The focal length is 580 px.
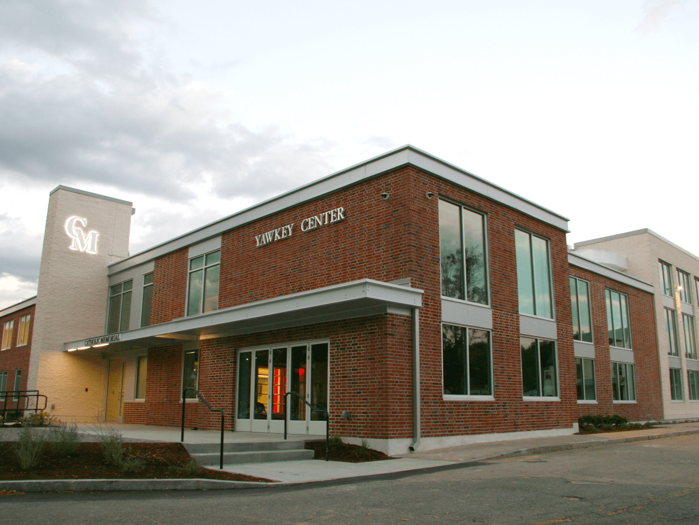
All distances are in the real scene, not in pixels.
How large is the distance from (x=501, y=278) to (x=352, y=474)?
8.31 m

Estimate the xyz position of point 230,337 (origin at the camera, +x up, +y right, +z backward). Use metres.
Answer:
(-2.21, -3.50, -17.07)

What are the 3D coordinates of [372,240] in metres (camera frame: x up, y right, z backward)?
(0.53, 0.57, -14.17)

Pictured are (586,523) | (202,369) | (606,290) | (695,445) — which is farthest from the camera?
(606,290)

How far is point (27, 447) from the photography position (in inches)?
352

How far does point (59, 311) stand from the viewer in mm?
23976

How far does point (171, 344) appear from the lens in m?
19.7

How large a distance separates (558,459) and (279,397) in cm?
713

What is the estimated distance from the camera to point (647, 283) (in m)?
28.0

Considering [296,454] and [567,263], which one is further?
[567,263]

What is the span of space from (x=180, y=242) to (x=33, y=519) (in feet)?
52.0

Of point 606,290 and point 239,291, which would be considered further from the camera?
point 606,290

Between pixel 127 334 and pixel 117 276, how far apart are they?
21.8ft

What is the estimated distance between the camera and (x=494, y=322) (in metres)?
15.5

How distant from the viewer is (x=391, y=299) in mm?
12312

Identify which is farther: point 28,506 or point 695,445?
point 695,445

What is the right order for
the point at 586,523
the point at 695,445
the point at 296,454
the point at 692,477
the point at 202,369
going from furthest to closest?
the point at 202,369, the point at 695,445, the point at 296,454, the point at 692,477, the point at 586,523

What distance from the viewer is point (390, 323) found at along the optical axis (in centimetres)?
1266

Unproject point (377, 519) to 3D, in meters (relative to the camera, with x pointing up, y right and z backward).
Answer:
(-2.66, 0.29, -5.98)

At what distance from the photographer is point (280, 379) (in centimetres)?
1524

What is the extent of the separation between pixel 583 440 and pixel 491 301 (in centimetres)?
419

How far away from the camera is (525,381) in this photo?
1630 centimetres

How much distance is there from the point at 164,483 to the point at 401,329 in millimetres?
6176
